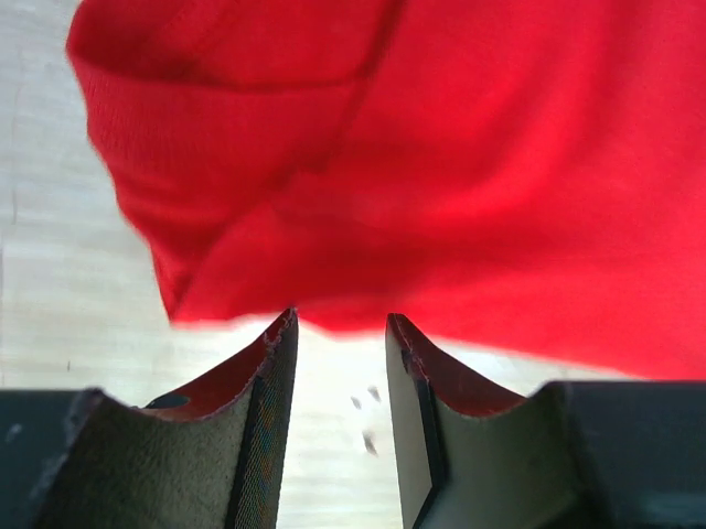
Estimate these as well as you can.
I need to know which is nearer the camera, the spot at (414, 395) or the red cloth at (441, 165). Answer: the spot at (414, 395)
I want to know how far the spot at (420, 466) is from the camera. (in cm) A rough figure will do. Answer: approx. 8 cm
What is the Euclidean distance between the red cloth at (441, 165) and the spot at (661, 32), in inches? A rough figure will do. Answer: approx. 3 in
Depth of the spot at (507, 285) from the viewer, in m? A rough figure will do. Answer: approx. 0.18 m
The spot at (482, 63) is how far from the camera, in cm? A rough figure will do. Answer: approx. 12 cm
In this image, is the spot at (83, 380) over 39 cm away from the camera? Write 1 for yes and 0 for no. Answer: 0
